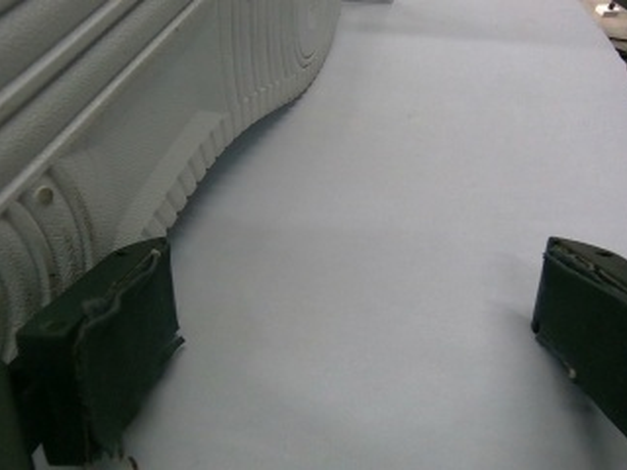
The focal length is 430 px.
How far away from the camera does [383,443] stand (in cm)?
8.4

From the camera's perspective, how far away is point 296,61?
15.5cm

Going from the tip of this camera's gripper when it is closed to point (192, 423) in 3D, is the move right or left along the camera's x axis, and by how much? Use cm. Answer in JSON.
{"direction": "left", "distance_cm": 3.5}

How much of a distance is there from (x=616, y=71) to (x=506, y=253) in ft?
0.412

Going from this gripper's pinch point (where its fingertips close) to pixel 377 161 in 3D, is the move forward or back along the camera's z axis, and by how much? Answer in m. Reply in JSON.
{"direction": "forward", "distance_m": 0.030}

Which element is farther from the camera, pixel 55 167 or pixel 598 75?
pixel 598 75

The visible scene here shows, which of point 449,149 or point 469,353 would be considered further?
point 449,149

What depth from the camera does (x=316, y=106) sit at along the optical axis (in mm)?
165

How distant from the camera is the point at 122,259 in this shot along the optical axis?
75 mm

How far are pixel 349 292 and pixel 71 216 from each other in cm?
6.4

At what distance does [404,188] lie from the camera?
0.133 metres

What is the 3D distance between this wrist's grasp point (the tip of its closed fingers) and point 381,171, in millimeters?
40

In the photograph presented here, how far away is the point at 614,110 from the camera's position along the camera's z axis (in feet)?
0.525

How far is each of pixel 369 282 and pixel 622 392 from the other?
5.6 cm

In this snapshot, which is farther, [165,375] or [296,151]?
[296,151]

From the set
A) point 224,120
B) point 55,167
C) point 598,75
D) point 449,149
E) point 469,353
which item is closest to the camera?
point 55,167

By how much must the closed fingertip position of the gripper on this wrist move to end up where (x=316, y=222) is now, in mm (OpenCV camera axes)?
(-9, -10, 12)

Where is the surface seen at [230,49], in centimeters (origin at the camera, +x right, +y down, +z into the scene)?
(-2.3, -5.1, 11.6)

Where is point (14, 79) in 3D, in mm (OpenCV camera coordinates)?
(-46, -24, 65)

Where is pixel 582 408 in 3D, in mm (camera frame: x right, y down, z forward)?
(51, 33, 79)

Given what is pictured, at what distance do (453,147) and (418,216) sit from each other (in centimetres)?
3.7

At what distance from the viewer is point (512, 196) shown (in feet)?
0.427

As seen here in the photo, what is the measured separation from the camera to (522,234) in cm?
12.0

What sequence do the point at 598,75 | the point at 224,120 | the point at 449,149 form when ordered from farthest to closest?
the point at 598,75 > the point at 449,149 > the point at 224,120

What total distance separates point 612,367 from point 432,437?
3.5cm

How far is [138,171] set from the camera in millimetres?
96

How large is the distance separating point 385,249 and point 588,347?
0.177 feet
